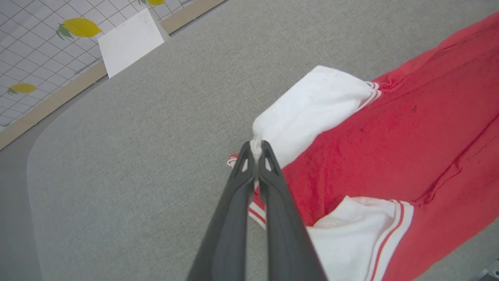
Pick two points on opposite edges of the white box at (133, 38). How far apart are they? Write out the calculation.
Actual size: about 23.5 cm
Opposite edges: (103, 59), (158, 22)
Size in pixels = sqrt((158 - 103)^2 + (59 - 22)^2) = 66 px
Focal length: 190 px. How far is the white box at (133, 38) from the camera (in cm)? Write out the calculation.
Depth = focal length * actual size / size in pixels = 190 * 23.5 / 66 = 67.7 cm
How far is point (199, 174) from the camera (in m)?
0.243
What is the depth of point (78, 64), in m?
0.732
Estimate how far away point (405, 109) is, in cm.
21.5
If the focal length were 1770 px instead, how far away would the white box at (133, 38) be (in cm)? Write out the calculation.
Depth = focal length * actual size / size in pixels = 1770 * 23.5 / 66 = 630.2 cm
